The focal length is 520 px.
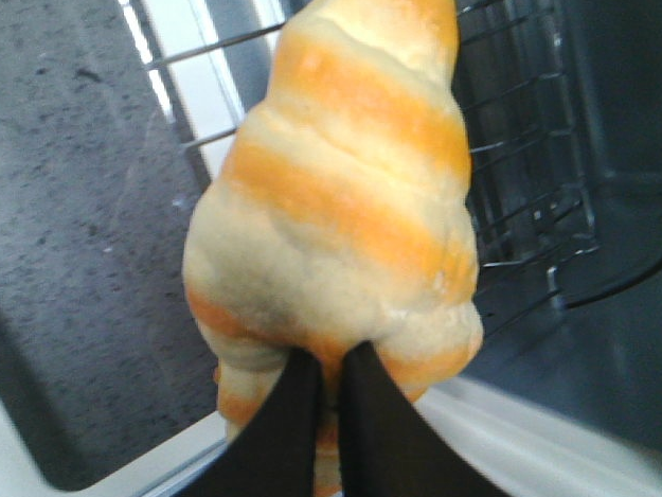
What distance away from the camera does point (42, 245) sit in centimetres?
19.8

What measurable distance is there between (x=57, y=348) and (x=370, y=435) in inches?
6.44

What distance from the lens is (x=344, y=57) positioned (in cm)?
10.8

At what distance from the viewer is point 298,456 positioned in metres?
0.072

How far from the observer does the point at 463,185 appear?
11.8 centimetres

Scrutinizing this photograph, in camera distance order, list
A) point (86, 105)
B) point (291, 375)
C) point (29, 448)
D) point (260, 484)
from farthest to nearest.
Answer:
point (86, 105) > point (29, 448) > point (291, 375) > point (260, 484)

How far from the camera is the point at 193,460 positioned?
0.633 feet

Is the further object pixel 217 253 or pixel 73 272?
pixel 73 272

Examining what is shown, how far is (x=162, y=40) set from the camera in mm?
188

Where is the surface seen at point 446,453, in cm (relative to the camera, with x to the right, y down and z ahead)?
(1.6, 2.9, 7.4)

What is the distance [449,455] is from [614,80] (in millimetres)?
331

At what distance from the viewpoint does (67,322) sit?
0.660 feet

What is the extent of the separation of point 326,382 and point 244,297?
0.080ft

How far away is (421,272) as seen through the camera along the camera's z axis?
107 mm

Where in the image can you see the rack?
[524, 135]

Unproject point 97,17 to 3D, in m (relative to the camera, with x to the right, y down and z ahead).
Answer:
(-0.093, -0.092, 0.208)

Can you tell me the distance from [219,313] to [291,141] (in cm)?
3.9

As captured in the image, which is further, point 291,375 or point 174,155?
point 174,155

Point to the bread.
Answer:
(344, 187)
